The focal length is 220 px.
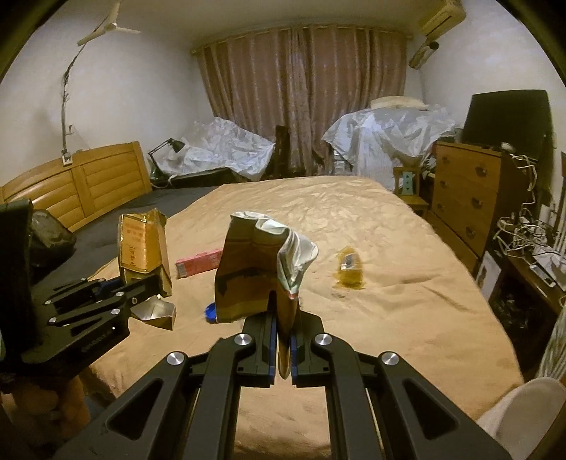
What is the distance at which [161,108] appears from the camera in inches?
67.22

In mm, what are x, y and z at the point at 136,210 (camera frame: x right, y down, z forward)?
(-940, -189, 1144)

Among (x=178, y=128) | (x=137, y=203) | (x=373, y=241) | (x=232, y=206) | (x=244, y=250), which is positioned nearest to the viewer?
(x=244, y=250)

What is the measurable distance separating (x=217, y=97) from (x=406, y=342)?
2.96 meters

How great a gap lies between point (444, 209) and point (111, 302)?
5.719 feet

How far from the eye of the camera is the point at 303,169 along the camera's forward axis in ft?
8.02

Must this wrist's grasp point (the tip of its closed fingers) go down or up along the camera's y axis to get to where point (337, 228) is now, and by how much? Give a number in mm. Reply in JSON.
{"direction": "up", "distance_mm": 73}

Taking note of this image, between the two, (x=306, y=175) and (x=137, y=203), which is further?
(x=306, y=175)

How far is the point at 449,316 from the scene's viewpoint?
0.885 feet

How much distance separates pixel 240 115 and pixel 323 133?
40.75 inches

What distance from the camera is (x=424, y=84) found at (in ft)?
5.45

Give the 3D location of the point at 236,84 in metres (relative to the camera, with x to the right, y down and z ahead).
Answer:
(-0.568, -1.905, 2.111)

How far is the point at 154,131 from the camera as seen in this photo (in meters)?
1.66

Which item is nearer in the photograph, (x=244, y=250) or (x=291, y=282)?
(x=291, y=282)

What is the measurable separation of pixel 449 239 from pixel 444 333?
1300 millimetres

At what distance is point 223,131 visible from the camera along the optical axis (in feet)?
6.97

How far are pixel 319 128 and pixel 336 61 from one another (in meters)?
0.91

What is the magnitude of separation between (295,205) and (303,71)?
206.8 centimetres

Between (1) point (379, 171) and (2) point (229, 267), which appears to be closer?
(2) point (229, 267)

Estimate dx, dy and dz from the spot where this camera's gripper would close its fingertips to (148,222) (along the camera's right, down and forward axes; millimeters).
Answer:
(-129, -54, 47)

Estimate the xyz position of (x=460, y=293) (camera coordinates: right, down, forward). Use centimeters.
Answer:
(34.3, 10.3, 30.4)

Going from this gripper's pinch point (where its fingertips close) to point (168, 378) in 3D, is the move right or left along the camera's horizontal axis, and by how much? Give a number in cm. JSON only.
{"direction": "left", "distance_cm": 3.7}

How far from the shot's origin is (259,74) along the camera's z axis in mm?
2022

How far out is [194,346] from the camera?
287mm

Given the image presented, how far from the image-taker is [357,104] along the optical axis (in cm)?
204.6

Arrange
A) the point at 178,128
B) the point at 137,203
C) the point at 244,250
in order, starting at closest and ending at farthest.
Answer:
the point at 244,250 < the point at 137,203 < the point at 178,128

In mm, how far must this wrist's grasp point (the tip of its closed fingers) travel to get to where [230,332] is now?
232
